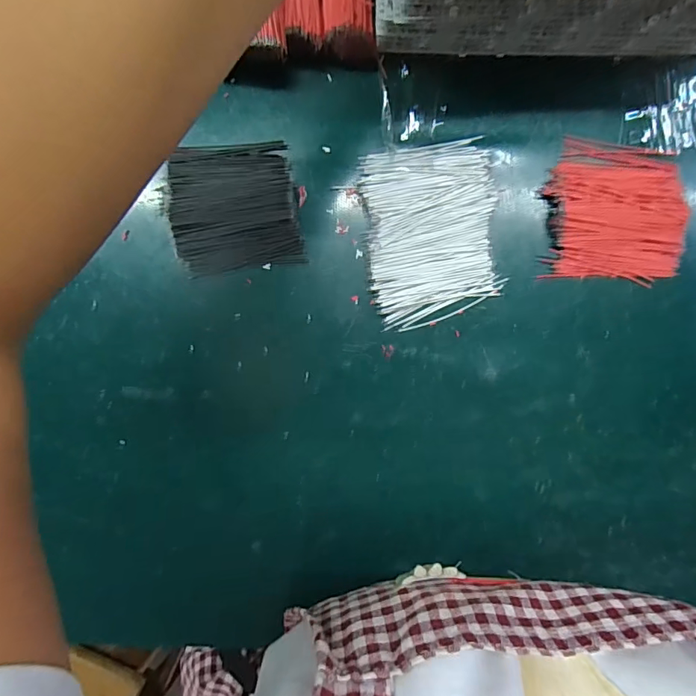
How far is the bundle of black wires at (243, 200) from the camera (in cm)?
32.0
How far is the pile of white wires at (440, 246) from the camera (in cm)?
32.4
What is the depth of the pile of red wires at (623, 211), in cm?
32.2
